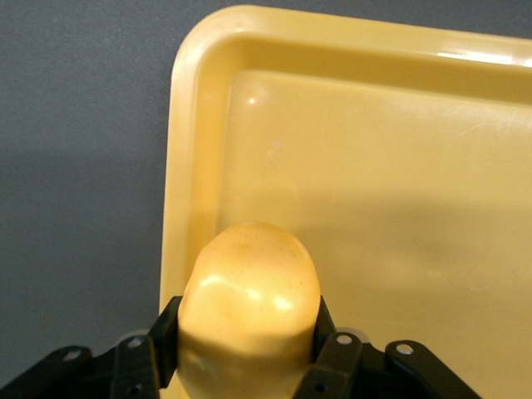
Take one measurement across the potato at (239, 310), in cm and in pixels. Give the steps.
True size: about 5.7 cm
Opposite edges: (178, 310), (317, 310)
Size in pixels = 317 - 178 = 139 px
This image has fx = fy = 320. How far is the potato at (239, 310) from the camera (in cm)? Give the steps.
Distance from the camera = focal length * true size / size in pixels = 320 * 5.7 / 139 = 13.1 cm
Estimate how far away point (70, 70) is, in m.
0.19
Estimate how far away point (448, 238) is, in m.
0.20
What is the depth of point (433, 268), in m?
0.20
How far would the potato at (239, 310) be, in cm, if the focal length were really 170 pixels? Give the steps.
Distance from the camera = focal length * true size / size in pixels = 170 * 5.7 / 139 = 7.0 cm
